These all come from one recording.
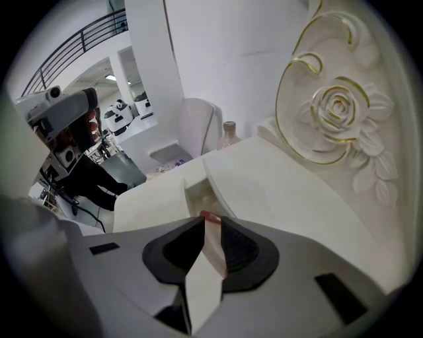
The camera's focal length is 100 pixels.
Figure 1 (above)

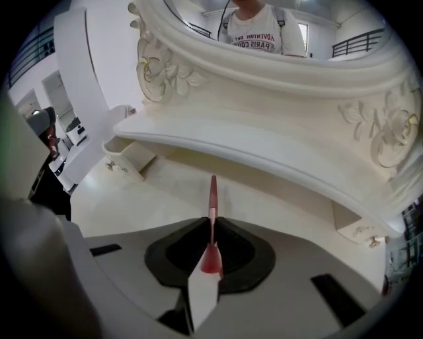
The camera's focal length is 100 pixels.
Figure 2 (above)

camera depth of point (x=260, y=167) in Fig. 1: 5.5 inches.
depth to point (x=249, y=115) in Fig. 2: 6.2 inches.
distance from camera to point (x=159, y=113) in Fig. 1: 25.0 inches.
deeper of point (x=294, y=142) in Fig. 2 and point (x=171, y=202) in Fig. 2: Point (x=171, y=202) in Fig. 2.
